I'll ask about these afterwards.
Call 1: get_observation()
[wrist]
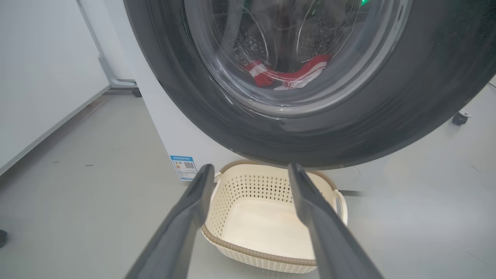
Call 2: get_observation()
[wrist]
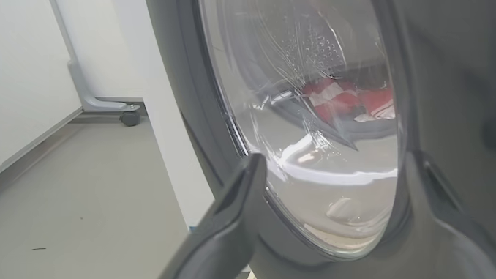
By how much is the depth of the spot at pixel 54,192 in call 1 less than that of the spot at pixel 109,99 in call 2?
722mm
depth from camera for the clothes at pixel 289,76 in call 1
~361mm
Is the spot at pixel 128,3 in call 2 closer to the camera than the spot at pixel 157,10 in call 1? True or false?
false
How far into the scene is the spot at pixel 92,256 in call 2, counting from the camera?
~672mm
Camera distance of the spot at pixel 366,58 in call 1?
~288mm
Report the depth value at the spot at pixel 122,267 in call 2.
~652mm
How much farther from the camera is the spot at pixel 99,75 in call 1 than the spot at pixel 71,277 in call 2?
242mm
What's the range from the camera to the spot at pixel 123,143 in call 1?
~616mm
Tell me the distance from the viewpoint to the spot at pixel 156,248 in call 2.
~681mm
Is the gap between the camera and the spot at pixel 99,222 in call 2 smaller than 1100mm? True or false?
true
